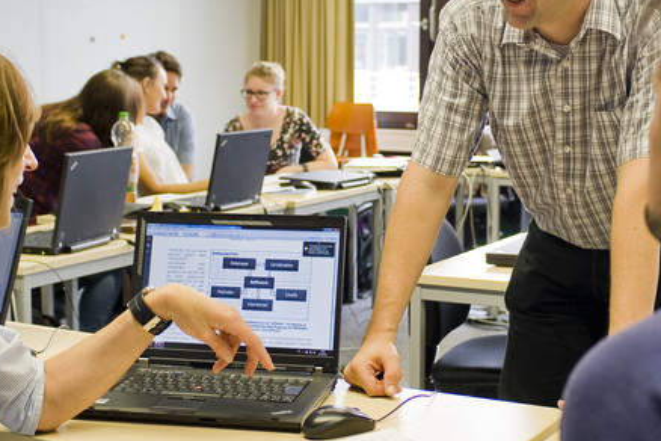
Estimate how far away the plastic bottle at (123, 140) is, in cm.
448.8
